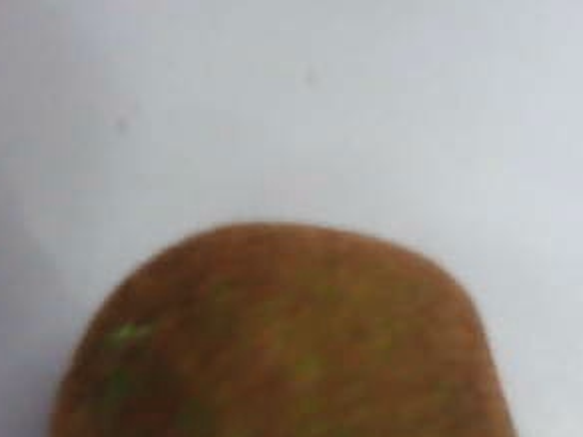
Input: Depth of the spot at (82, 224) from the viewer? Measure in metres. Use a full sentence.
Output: From the viewpoint of this photo, the spot at (82, 224) is 0.157 m away.
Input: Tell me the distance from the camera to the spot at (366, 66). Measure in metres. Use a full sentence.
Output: Measured from the camera, the spot at (366, 66) is 0.170 m away.
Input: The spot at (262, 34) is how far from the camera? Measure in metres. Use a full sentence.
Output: Measured from the camera, the spot at (262, 34) is 0.174 m away.
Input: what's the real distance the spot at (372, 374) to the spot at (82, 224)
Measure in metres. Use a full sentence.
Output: The straight-line distance between the spot at (372, 374) and the spot at (82, 224) is 0.078 m.
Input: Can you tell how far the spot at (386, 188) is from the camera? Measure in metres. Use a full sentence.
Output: Looking through the camera, the spot at (386, 188) is about 0.158 m away.
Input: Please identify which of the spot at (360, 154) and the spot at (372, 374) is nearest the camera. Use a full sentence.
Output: For the spot at (360, 154) versus the spot at (372, 374), closer to the camera is the spot at (372, 374).
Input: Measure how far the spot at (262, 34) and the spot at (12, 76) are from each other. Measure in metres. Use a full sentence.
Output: The 3D distance between the spot at (262, 34) and the spot at (12, 76) comes to 0.045 m.
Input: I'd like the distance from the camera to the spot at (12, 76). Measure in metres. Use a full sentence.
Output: In this image, the depth of the spot at (12, 76) is roughly 0.171 m.
